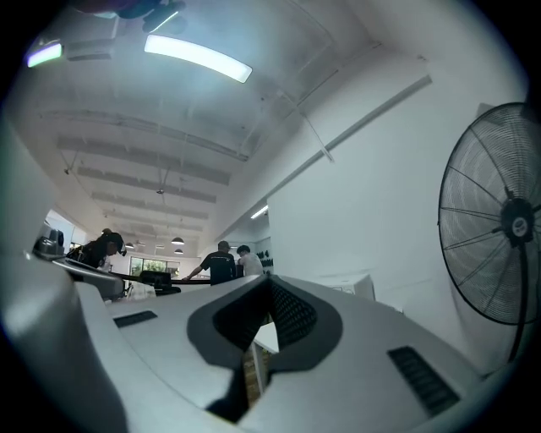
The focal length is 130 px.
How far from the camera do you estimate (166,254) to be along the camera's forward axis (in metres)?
4.76

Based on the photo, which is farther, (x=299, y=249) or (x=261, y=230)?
(x=261, y=230)

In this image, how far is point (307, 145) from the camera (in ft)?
4.13

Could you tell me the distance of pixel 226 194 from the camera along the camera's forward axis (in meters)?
3.40

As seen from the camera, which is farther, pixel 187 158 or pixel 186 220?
pixel 186 220

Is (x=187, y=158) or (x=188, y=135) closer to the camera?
(x=188, y=135)

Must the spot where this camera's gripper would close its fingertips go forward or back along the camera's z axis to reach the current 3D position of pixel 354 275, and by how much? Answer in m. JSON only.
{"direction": "forward", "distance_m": 0.628}

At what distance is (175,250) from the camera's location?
482.1 centimetres

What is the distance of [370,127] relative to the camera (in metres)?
0.76

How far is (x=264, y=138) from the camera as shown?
2.13 m

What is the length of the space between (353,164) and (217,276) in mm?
2101

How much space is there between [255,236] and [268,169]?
381.8 centimetres

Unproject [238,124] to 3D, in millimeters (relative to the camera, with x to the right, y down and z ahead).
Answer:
(-581, -1589, 1965)

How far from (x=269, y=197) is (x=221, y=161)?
1.91 meters

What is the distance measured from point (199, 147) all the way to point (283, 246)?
2.68 meters

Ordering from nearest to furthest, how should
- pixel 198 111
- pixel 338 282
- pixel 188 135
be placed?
pixel 338 282
pixel 198 111
pixel 188 135

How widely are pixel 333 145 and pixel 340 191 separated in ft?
1.55

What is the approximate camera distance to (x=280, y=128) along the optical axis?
5.807 ft

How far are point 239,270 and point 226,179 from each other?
241.7 cm

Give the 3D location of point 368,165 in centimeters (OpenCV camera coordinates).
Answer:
(71.7, -36.3, 78.4)

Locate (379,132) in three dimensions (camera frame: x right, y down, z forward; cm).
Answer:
(83.1, -63.3, 71.1)

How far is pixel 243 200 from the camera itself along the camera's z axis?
2.33 meters

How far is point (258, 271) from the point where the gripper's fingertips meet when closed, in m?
2.27

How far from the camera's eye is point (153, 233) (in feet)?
15.84

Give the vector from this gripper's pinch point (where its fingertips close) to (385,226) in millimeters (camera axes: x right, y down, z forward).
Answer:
(730, 24, 542)

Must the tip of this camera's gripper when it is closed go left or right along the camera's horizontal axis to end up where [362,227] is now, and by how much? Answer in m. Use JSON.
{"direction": "right", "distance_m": 0.635}

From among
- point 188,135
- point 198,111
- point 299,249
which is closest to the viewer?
point 299,249
